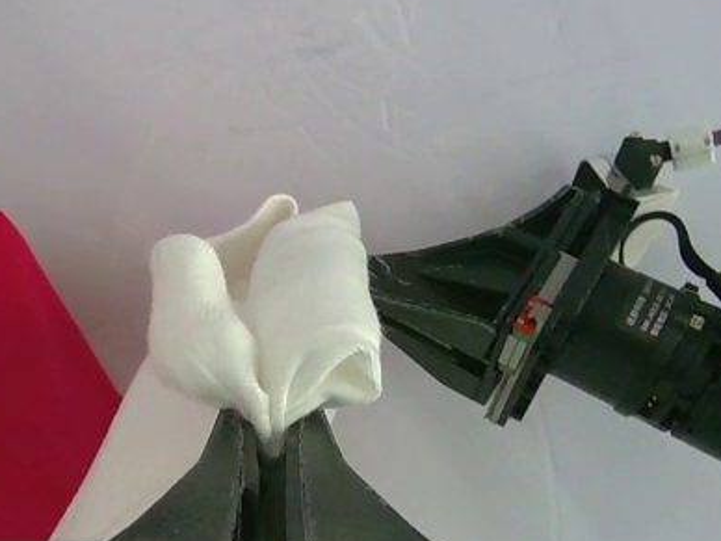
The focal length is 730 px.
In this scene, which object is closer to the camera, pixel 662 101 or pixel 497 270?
pixel 497 270

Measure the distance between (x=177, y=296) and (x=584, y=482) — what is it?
0.353 metres

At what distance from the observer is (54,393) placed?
13.04 inches

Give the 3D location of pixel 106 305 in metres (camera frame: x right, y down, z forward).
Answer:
(-0.161, 0.022, 0.447)

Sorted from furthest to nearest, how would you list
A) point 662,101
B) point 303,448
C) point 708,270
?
point 662,101
point 708,270
point 303,448

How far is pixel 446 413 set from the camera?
0.433 meters

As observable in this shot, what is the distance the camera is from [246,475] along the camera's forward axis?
9.8cm

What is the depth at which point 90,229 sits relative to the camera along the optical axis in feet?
1.447

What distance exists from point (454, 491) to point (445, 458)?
22 millimetres

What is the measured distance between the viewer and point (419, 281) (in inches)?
12.99

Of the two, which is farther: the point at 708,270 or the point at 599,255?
the point at 708,270

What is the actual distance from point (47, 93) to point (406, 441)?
30.2 centimetres

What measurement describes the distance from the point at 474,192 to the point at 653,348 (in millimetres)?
148

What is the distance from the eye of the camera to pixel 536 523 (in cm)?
43.7

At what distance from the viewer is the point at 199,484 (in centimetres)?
9.4

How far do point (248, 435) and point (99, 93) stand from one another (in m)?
0.365

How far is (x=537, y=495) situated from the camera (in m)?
0.435

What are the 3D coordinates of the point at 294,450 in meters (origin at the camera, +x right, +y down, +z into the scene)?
(-0.010, 0.027, 0.109)

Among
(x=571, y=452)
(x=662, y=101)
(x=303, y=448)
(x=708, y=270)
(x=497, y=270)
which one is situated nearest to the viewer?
(x=303, y=448)

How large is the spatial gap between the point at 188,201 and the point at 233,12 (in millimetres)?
109

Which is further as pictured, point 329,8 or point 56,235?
point 56,235

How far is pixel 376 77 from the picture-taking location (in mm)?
411

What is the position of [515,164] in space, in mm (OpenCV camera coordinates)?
(83, -56, 410)
